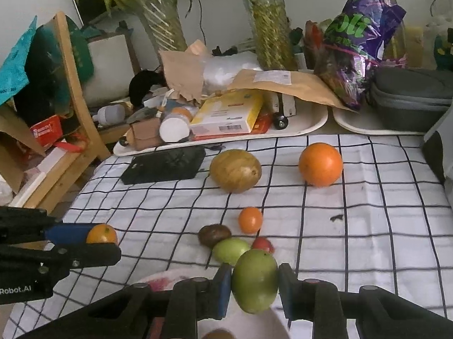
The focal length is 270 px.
If you nudge a selection box from the tan oval fruit at x=235, y=168 to the small orange fruit at x=320, y=164 on this image using arrow keys, do you press right or left?
right
In the picture, if the small orange fruit at x=320, y=164 slid a little to the left, would the sideways gap between the small orange fruit at x=320, y=164 and the tan oval fruit at x=235, y=168 widen?
no
Is a leftward sweep from the image centre the one that risks meeting the white plate at x=310, y=117?
no
If this image were split down the middle into two tiles, which tile would lack the part of the white plate at x=310, y=117, left or right?
left
